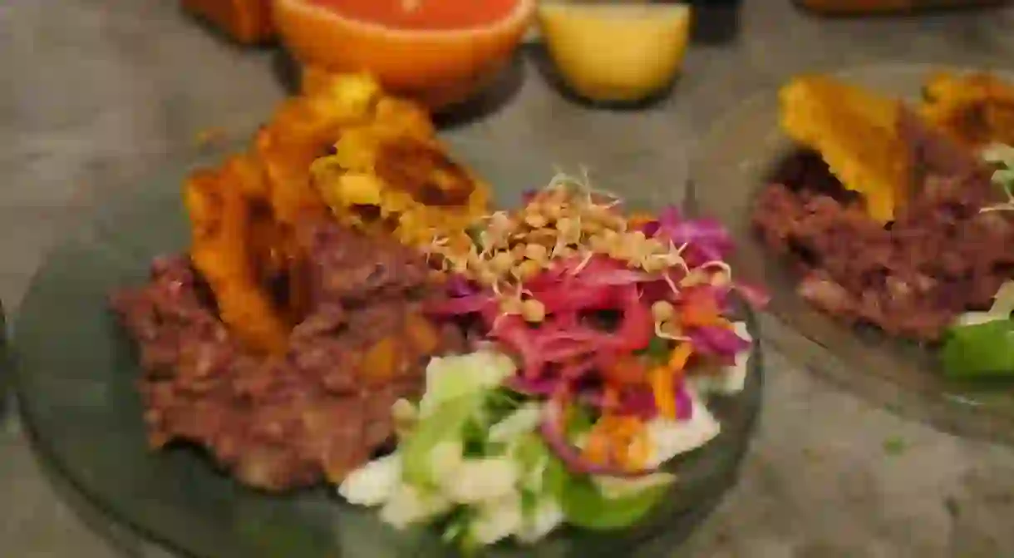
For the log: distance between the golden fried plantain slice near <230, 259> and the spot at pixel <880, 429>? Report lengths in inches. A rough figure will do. Just about 9 in.
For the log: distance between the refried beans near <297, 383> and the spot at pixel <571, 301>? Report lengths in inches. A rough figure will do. Just about 4 in.
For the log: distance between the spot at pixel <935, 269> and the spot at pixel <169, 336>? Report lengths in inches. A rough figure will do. Just about 11 in.
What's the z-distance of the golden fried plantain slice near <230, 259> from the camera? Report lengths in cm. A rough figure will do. That's 59 cm.
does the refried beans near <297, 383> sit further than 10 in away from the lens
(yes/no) Yes
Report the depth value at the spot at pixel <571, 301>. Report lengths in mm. It's roughly 596 mm from the lens.
